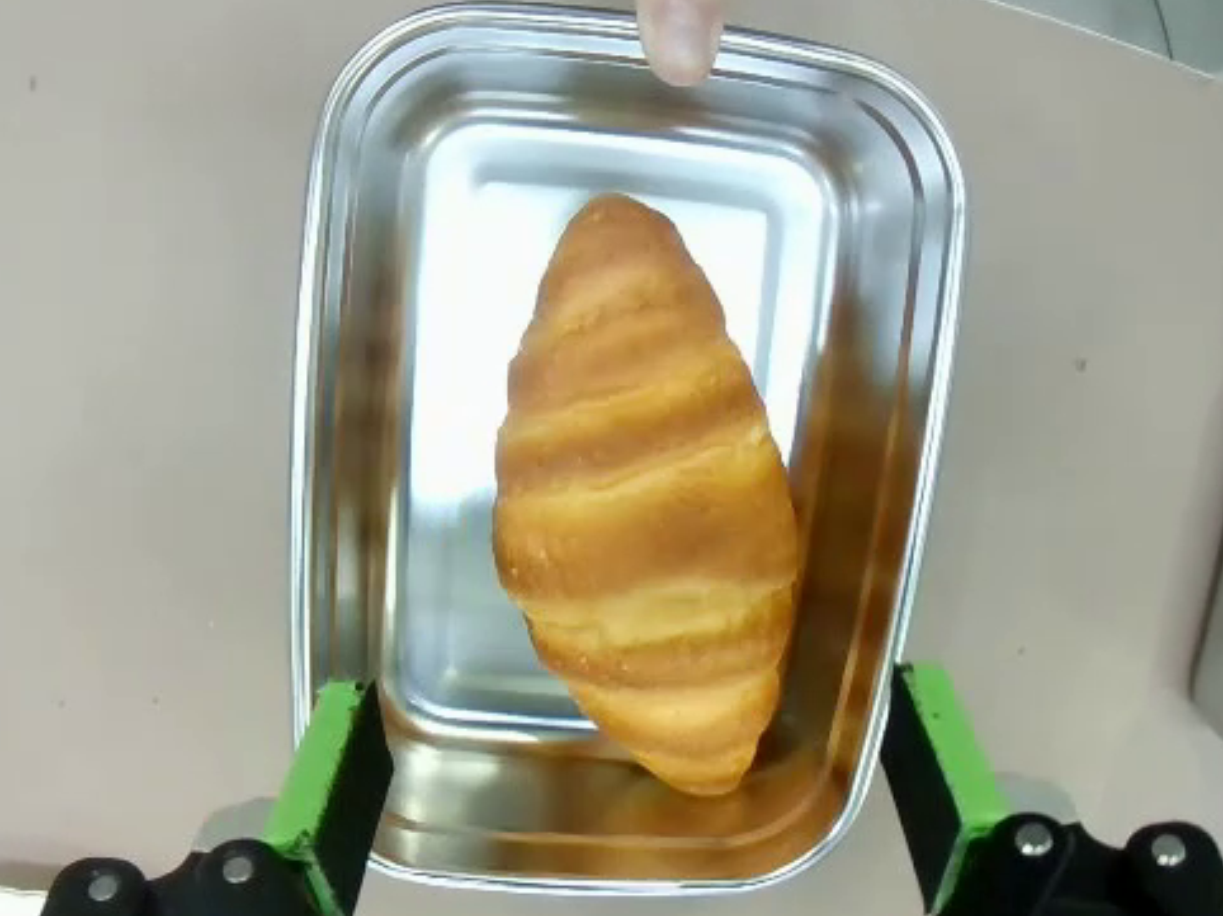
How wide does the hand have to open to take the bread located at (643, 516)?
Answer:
6.3 cm.
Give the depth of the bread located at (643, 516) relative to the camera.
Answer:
18.5 cm.
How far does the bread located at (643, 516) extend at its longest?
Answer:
13.2 cm.
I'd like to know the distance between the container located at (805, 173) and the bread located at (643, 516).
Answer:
9.6 cm.
